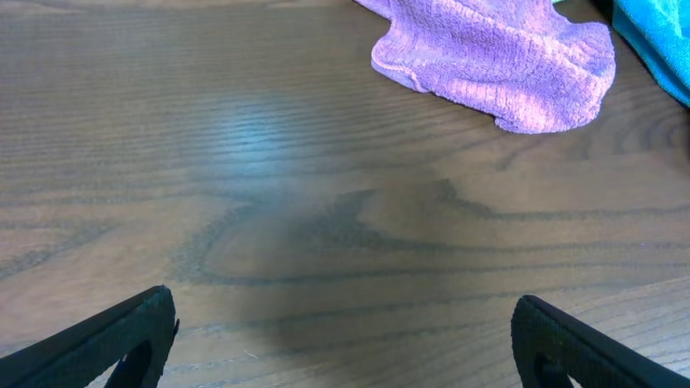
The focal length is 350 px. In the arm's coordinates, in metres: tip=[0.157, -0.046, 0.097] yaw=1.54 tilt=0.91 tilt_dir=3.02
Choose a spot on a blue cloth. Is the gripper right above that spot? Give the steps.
Blue cloth: pixel (650, 21)
Going straight down, the gripper lands at: (319, 345)
Offset right in the image ≈ 0.277 m
Offset up in the image ≈ 0.260 m
Image right, in the arm's axes = (cos(yaw), sin(yaw)) = (cos(1.54), sin(1.54)) = (0.031, 1.000)
Image up, in the arm's axes = (-sin(yaw), cos(yaw)) = (-1.000, 0.031)
Move = offset right × image right + offset up × image up = 0.277 × (0.031, 1.000) + 0.260 × (-1.000, 0.031) = (-0.251, 0.285) m
Goal = tip + move = (0.157, -0.046) + (-0.251, 0.285) = (-0.094, 0.239) m
Length of the move = √((-0.251)² + 0.285²) = 0.380 m
Lined up (within 0.02 m)? 0.380 ≥ 0.02, so no
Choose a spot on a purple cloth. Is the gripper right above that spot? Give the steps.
Purple cloth: pixel (497, 54)
Going straight down, the gripper lands at: (319, 345)
Offset right in the image ≈ 0.117 m
Offset up in the image ≈ 0.188 m
Image right, in the arm's axes = (cos(yaw), sin(yaw)) = (cos(1.54), sin(1.54)) = (0.031, 1.000)
Image up, in the arm's axes = (-sin(yaw), cos(yaw)) = (-1.000, 0.031)
Move = offset right × image right + offset up × image up = 0.117 × (0.031, 1.000) + 0.188 × (-1.000, 0.031) = (-0.184, 0.123) m
Goal = tip + move = (0.157, -0.046) + (-0.184, 0.123) = (-0.027, 0.077) m
Length of the move = √((-0.184)² + 0.123²) = 0.221 m
Lined up (within 0.02 m)? 0.221 ≥ 0.02, so no
